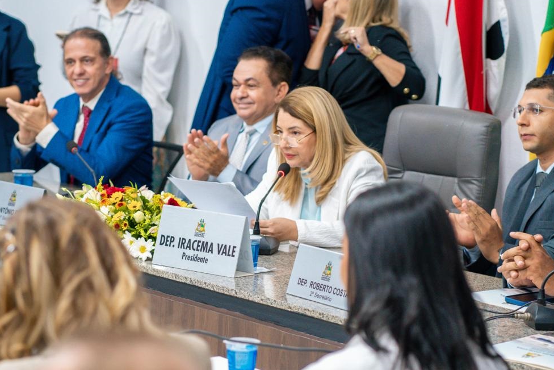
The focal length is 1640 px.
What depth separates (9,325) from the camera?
6.51ft

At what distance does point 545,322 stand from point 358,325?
4.80ft

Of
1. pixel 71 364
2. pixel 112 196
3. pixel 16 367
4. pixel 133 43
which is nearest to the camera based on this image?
pixel 71 364

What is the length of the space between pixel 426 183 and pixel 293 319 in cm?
252

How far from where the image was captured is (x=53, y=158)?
7111 mm

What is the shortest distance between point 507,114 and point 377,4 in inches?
32.2

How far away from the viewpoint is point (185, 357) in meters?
1.19

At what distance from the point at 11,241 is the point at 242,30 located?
5.93m

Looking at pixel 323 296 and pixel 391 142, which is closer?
pixel 323 296

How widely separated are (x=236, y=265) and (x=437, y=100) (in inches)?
126

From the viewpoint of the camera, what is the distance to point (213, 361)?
134 inches

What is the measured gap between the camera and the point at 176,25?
1022 centimetres

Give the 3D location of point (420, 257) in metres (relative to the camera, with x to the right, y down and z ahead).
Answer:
(0.20, 0.10, 2.33)

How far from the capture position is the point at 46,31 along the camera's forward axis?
472 inches

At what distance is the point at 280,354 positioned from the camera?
13.3 ft

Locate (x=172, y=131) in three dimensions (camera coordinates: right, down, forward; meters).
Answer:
(-0.66, -0.34, 10.31)

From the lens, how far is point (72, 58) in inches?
299

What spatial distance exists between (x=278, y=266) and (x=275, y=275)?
262mm

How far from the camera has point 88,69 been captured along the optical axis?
749 cm

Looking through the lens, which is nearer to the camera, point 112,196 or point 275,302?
point 275,302

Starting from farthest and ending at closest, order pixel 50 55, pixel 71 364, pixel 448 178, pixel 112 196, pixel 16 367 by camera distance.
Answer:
pixel 50 55 > pixel 448 178 > pixel 112 196 > pixel 16 367 > pixel 71 364

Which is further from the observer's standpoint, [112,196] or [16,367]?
[112,196]

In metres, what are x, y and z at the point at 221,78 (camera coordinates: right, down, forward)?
(-0.28, -0.53, 8.17)
